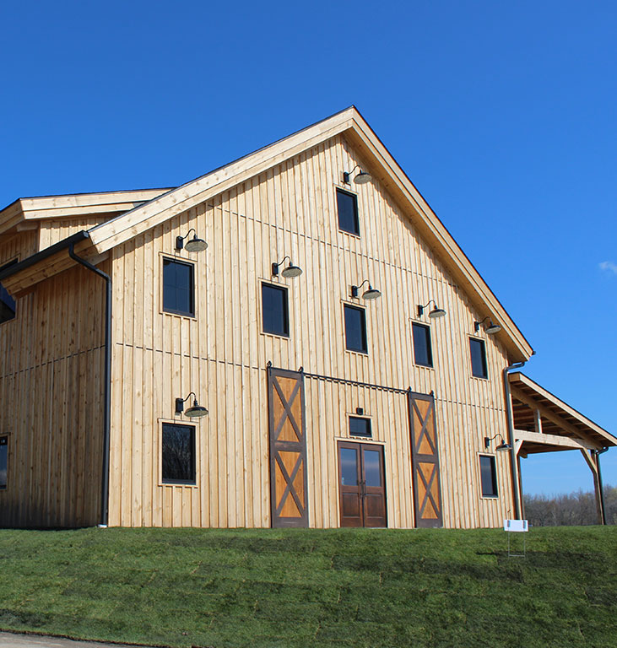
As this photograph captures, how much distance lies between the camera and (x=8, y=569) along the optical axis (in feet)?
35.4

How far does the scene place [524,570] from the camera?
32.5 feet

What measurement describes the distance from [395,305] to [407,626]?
1246 cm

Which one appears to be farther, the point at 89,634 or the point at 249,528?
the point at 249,528

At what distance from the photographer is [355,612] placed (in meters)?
8.87

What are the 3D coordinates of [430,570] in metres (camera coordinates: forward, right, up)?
(10.05, 1.53, -3.09)

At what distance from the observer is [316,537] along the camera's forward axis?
11922mm

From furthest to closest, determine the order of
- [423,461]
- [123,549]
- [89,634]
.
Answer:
[423,461]
[123,549]
[89,634]

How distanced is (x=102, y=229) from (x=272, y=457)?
223 inches

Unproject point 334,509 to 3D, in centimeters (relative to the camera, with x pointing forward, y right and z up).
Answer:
(1725, 56, -398)

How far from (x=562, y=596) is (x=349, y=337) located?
10.4 m

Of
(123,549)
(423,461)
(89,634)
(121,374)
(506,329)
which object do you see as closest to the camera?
(89,634)

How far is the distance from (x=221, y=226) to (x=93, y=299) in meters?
3.28

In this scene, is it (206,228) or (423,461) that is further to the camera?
(423,461)

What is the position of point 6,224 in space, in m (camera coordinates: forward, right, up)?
(16.56, -6.23, 2.06)

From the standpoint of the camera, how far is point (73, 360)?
49.8 feet

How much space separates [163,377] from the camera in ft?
49.1

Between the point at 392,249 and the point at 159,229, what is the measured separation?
7.24 meters

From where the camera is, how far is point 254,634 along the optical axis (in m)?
8.33

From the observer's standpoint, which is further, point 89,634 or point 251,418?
point 251,418

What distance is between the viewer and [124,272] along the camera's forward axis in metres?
14.9

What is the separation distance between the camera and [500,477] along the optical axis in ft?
72.6

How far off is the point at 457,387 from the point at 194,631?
46.1ft
